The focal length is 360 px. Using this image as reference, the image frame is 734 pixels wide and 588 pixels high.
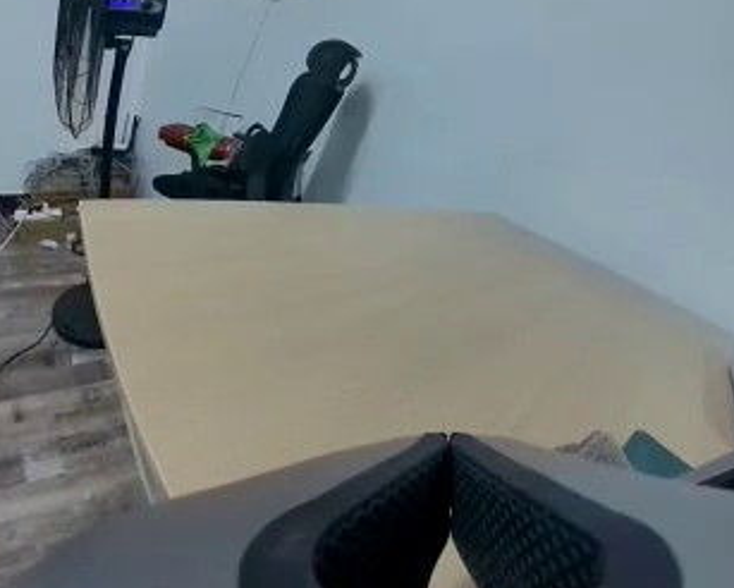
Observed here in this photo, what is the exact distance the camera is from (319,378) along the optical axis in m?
0.26

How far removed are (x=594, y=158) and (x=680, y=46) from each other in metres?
0.42

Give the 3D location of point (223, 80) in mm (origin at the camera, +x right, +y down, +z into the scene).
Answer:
(-894, -1229, 1916)

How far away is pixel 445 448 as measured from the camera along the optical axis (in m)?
0.10

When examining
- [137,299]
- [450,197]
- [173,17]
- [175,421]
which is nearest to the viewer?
[175,421]

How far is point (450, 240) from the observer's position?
2.087ft

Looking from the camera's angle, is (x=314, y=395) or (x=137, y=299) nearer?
(x=314, y=395)

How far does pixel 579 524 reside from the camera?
6.2 cm

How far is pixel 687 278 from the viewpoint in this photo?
714 mm

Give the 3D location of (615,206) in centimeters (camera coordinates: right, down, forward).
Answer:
(68.4, -23.6, 83.2)

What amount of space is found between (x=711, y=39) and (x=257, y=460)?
126.0 cm

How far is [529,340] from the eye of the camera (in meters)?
0.37

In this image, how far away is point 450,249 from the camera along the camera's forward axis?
58.9 cm

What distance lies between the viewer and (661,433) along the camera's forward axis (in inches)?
10.19

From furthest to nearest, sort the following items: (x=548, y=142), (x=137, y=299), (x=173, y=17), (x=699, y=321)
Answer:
(x=173, y=17) → (x=548, y=142) → (x=699, y=321) → (x=137, y=299)

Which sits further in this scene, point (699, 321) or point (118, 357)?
point (699, 321)

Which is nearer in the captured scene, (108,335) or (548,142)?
(108,335)

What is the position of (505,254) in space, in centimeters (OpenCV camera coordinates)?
(26.4, -7.4, 65.4)

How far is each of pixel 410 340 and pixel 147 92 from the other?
2.22 m

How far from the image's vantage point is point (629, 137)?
768mm

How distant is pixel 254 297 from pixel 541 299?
1.265 feet

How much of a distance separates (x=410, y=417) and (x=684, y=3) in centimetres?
124.4

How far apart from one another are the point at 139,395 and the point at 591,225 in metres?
1.06
